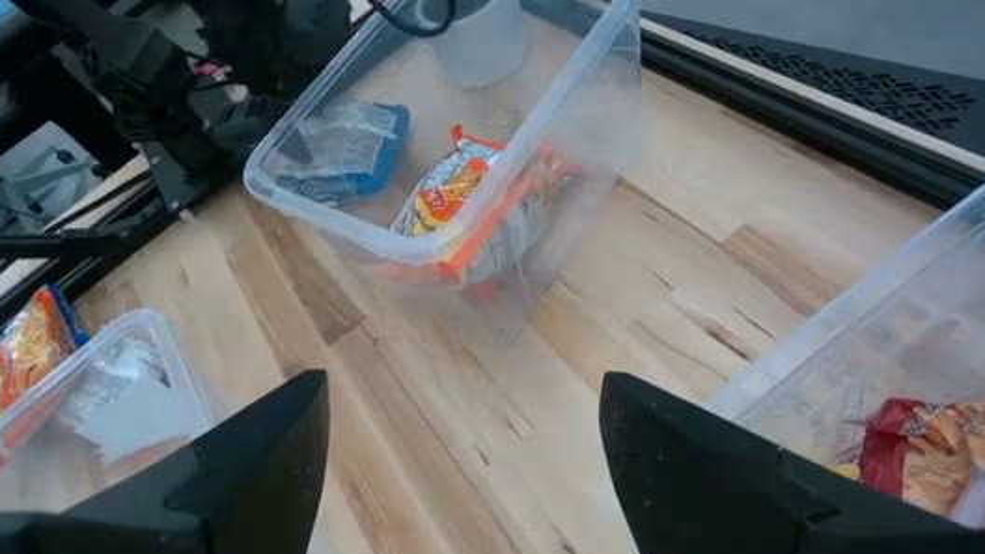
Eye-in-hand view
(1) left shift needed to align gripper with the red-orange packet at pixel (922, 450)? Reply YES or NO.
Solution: NO.
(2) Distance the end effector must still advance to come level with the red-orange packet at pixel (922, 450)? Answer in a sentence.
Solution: Projected onto the approach axis, the distance from the fingertips to the red-orange packet at pixel (922, 450) comes to 70mm.
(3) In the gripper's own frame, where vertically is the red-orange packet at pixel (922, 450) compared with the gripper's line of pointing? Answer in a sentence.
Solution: The up/down move of the end effector in its own frame that lines it up with the red-orange packet at pixel (922, 450) is 60mm down.
